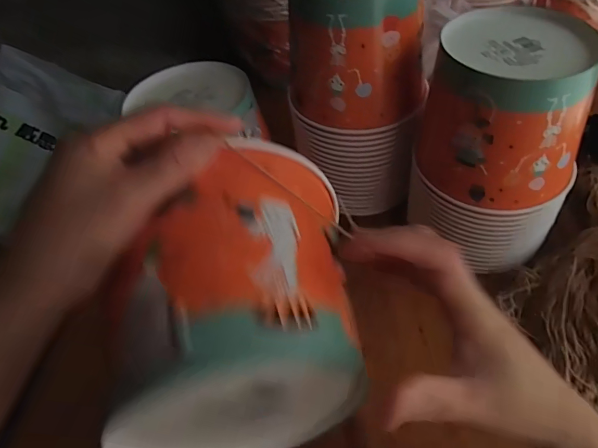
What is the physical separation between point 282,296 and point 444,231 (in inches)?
10.94

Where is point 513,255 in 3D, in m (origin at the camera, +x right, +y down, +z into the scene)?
(0.232, 0.033, 0.418)

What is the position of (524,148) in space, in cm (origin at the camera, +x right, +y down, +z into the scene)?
(18.8, -6.3, 31.3)

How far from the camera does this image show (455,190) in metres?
0.373

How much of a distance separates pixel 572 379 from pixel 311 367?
0.261 m

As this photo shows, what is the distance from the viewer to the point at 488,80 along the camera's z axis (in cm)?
29.0

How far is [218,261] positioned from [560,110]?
27.5 centimetres

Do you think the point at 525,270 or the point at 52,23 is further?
the point at 52,23

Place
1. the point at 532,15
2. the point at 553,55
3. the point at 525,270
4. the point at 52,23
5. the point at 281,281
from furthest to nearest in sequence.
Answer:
1. the point at 52,23
2. the point at 525,270
3. the point at 532,15
4. the point at 553,55
5. the point at 281,281

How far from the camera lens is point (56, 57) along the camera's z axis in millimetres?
798

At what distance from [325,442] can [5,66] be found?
0.720 metres

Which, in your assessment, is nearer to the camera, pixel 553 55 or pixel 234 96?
pixel 553 55

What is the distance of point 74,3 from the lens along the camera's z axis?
767 millimetres

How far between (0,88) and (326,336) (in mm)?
756

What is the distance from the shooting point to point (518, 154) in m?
0.318

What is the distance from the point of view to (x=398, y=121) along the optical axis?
408 millimetres

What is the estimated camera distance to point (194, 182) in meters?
0.233

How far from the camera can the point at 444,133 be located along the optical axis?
0.349m

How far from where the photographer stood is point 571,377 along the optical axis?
13.30 inches

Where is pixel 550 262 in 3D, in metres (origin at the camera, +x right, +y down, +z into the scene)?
(0.259, 0.039, 0.395)

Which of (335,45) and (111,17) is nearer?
(335,45)

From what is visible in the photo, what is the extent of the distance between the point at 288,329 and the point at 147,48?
0.834 metres

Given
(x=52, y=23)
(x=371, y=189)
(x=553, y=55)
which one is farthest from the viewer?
(x=52, y=23)
